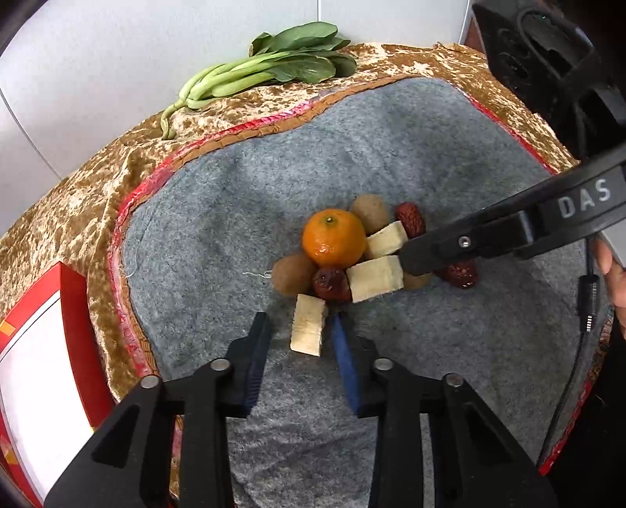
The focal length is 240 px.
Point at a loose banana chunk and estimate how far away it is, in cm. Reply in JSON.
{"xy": [308, 330], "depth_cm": 10.6}
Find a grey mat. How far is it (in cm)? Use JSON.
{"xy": [430, 156], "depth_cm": 16.2}
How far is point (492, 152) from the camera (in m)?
0.170
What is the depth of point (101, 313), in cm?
11.4
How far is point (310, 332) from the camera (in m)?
0.105
